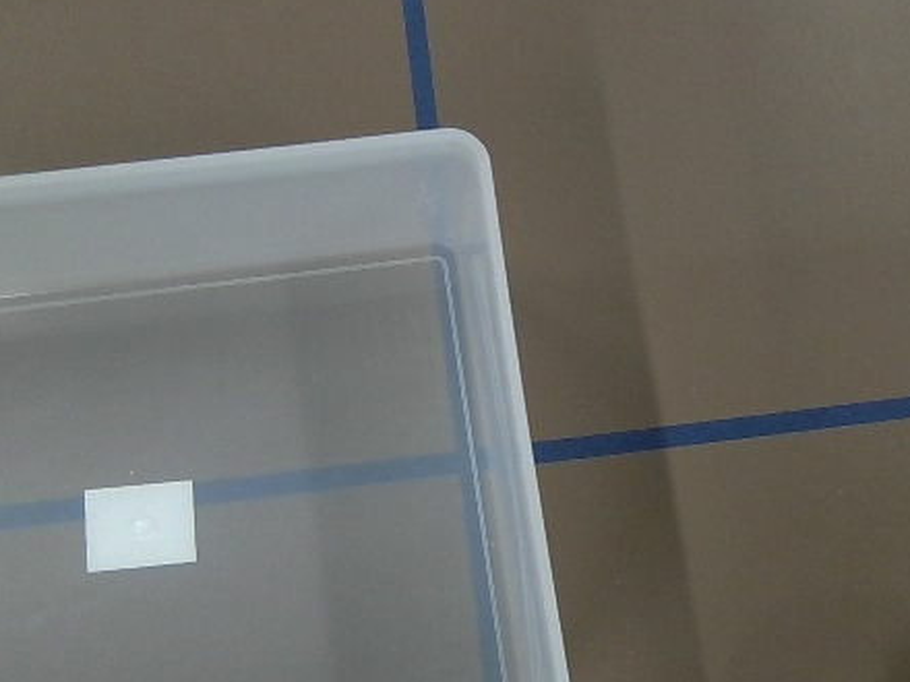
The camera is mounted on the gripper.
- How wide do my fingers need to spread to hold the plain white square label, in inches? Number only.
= 1.8
